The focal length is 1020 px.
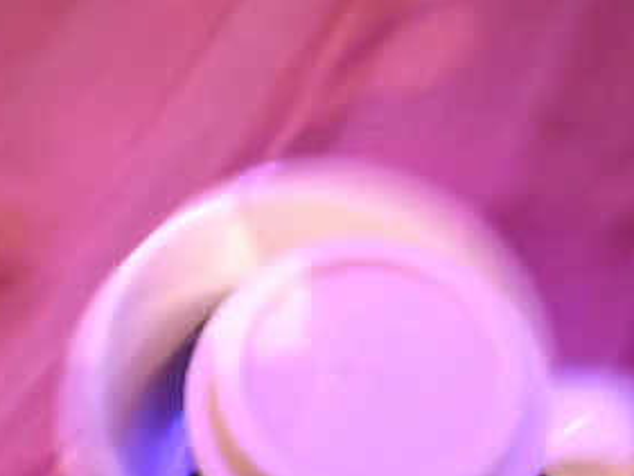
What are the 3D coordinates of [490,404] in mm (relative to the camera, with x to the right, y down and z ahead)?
(15, 14, 88)

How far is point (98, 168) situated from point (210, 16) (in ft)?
0.21

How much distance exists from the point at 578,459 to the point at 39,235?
0.16 meters

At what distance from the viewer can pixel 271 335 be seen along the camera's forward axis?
0.09m

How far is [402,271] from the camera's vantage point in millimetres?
96

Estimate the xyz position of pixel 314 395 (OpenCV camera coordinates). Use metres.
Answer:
(0.000, 0.014, 0.088)

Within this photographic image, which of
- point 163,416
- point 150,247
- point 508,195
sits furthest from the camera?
point 508,195

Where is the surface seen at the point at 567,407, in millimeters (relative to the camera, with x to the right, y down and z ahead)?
(46, 31, 188)

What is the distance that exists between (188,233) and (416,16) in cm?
15.5

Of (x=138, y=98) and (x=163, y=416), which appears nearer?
(x=163, y=416)

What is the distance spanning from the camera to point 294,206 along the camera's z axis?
0.20m

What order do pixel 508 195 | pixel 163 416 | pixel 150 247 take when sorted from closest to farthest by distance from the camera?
pixel 150 247 < pixel 163 416 < pixel 508 195

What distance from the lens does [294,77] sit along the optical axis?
1.006 ft

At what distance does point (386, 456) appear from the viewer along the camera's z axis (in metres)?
0.09

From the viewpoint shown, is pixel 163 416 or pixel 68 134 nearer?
pixel 163 416

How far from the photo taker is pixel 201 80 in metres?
0.30

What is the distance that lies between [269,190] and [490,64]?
0.14 meters

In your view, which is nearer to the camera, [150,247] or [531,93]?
[150,247]

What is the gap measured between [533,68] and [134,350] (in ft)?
0.57

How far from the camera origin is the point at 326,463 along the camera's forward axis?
85 millimetres

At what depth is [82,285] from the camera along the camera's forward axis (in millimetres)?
271

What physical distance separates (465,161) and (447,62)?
3.6cm

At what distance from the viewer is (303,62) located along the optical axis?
31.0 cm
